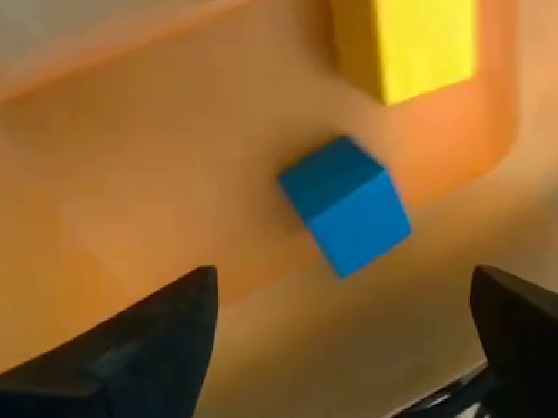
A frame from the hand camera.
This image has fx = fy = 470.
> To bring the orange bin located at (139, 139) to the middle of the view, should the viewport pan right or left?
left
> Where, left or right, would the orange bin located at (139, 139) be in a left-right mirrored copy of the picture?
right
> If the right half of the photo were blacked out, could you still see the yellow cube located at (407, 27)?
no
